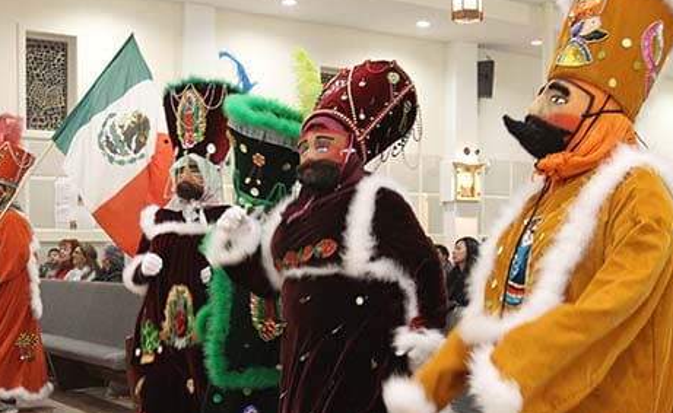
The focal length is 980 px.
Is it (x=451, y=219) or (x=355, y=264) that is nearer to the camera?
(x=355, y=264)

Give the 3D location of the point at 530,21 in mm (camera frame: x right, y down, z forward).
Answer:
(2841, -2715, 14598)

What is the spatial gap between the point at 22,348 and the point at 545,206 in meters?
4.73

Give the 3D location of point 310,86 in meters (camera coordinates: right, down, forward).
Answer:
(-0.10, -0.43, 3.57)

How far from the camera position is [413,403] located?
177 centimetres

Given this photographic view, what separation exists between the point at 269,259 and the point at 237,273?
0.38 ft

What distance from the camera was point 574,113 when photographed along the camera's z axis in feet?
6.65

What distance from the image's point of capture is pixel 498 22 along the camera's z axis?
14450 mm

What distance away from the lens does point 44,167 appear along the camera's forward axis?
1208 cm

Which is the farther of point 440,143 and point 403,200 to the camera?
point 440,143

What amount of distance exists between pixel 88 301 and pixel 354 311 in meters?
4.88

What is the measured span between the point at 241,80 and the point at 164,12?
9139 mm

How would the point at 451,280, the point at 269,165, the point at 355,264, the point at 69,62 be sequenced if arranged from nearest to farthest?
the point at 355,264 < the point at 269,165 < the point at 451,280 < the point at 69,62

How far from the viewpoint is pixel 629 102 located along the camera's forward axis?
2.05 meters

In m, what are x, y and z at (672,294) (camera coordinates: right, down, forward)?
(0.64, 0.17, 1.90)

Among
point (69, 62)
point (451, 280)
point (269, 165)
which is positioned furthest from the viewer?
point (69, 62)

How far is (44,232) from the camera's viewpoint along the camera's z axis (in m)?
12.0

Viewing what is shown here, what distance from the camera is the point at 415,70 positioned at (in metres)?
15.4

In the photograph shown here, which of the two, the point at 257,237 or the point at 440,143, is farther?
the point at 440,143

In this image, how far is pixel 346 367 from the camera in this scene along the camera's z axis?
2.76 metres

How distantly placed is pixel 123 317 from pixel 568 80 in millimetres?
5132

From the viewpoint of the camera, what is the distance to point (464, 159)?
15394 millimetres

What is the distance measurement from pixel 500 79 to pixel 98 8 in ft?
22.7
